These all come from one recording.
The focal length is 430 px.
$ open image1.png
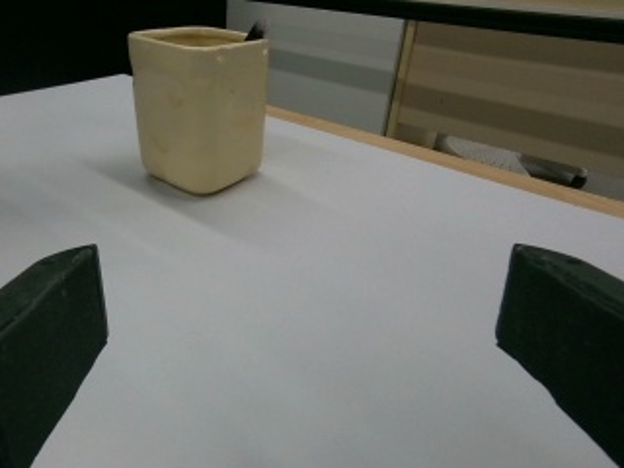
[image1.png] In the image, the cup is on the left.
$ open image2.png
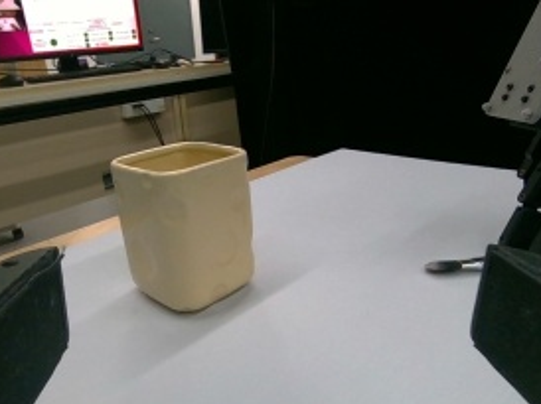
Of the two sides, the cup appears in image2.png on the left.
